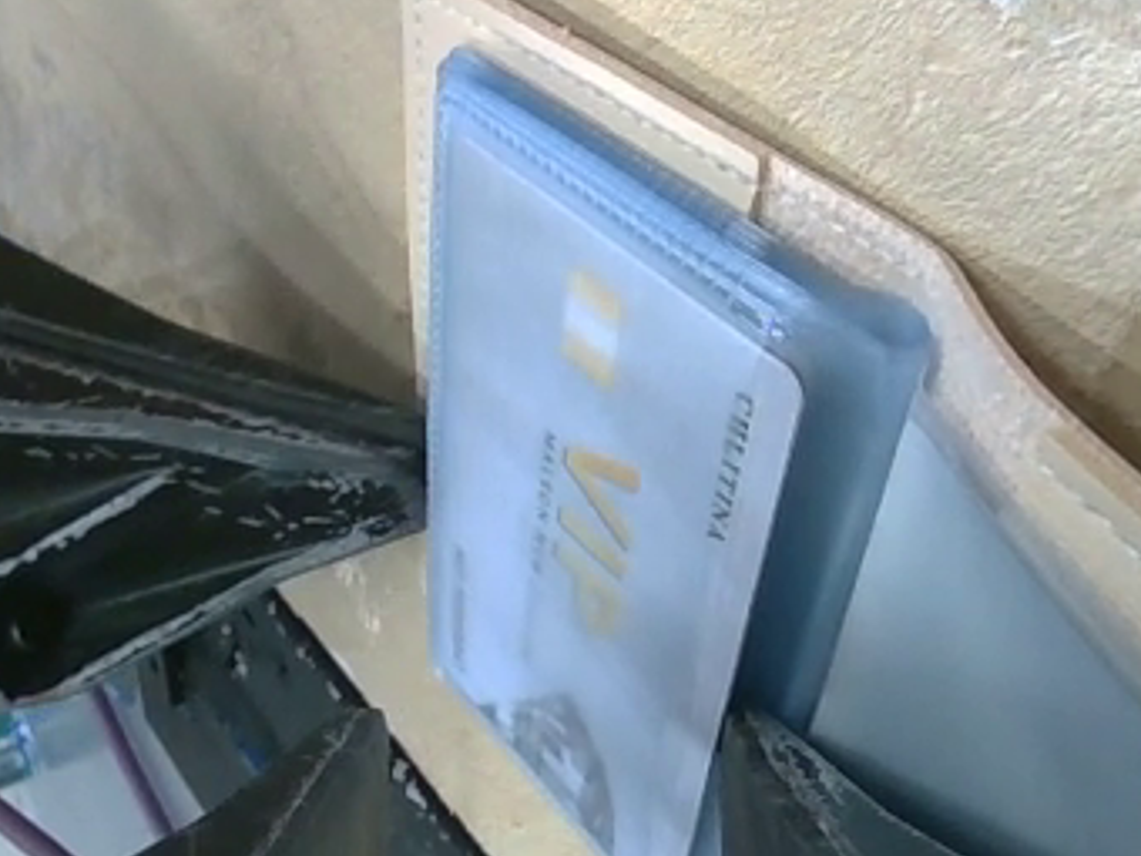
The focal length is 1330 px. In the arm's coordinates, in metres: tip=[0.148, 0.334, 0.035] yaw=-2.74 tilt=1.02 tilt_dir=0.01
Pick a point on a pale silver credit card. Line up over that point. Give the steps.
Pale silver credit card: at (612, 407)
Going straight down, the gripper lands at: (632, 704)
Offset right in the picture: about -0.001 m
Offset up in the picture: about 0.038 m
Picture right, in the arm's axes = (cos(yaw), sin(yaw)) = (cos(-2.74), sin(-2.74)) = (-0.920, -0.391)
Picture up, in the arm's axes = (-sin(yaw), cos(yaw)) = (0.391, -0.920)
Move = offset right * picture right + offset up * picture up = -0.001 * (-0.920, -0.391) + 0.038 * (0.391, -0.920) = (0.016, -0.035) m
Target = tip + move = (0.148, 0.334) + (0.016, -0.035) = (0.164, 0.299) m
Distance to move = sqrt(0.016^2 + (-0.035)^2) = 0.038 m
Lined up before the move (within 0.02 m)? 0.038 >= 0.02, so no
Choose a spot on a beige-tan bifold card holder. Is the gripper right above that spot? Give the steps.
Beige-tan bifold card holder: at (1065, 679)
Going straight down, the gripper lands at: (632, 704)
Offset right in the picture: about 0.047 m
Offset up in the picture: about 0.026 m
Picture right, in the arm's axes = (cos(yaw), sin(yaw)) = (cos(-2.74), sin(-2.74)) = (-0.920, -0.391)
Picture up, in the arm's axes = (-sin(yaw), cos(yaw)) = (0.391, -0.920)
Move = offset right * picture right + offset up * picture up = 0.047 * (-0.920, -0.391) + 0.026 * (0.391, -0.920) = (-0.033, -0.042) m
Target = tip + move = (0.148, 0.334) + (-0.033, -0.042) = (0.115, 0.292) m
Distance to move = sqrt((-0.033)^2 + (-0.042)^2) = 0.053 m
Lined up (within 0.02 m)? 0.053 >= 0.02, so no
